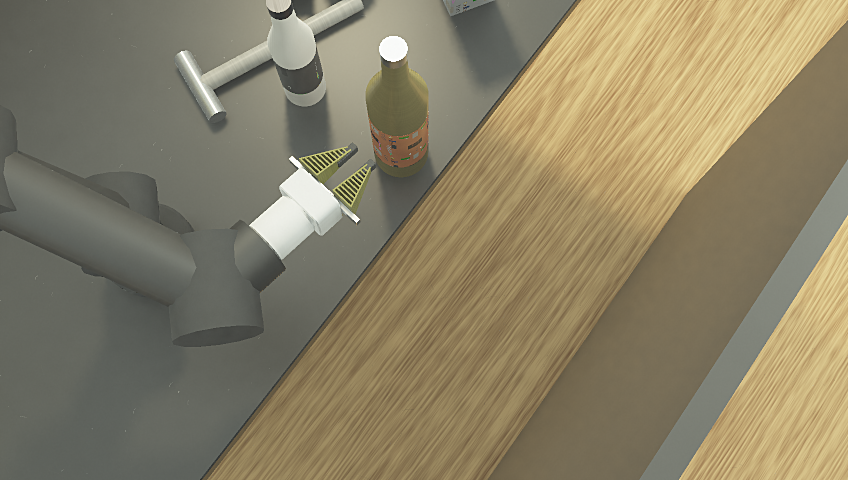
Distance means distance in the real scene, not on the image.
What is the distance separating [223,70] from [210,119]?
7.4cm

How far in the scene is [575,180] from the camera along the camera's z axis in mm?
1963

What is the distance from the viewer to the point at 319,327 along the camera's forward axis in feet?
3.710

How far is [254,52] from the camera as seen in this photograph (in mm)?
1210

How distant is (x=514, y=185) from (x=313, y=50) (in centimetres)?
93.9

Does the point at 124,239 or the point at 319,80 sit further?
the point at 319,80

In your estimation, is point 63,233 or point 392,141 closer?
point 63,233

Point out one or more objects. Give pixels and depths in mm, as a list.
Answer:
- bottle (295, 55): 1076 mm

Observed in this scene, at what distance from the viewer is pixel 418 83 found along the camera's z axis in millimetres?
991

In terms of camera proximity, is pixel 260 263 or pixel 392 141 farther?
pixel 392 141

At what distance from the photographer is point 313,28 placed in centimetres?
122.4

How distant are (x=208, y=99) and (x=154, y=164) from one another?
11.9cm

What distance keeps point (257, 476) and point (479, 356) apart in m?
0.535

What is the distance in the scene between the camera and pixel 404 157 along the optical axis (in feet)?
3.653

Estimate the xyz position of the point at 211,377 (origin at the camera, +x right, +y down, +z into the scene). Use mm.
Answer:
(-279, 180, 1113)

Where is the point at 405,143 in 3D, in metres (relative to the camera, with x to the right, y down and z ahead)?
(-0.023, -0.121, 1.068)

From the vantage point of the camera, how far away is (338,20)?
1.236 meters

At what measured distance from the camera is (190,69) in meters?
1.202
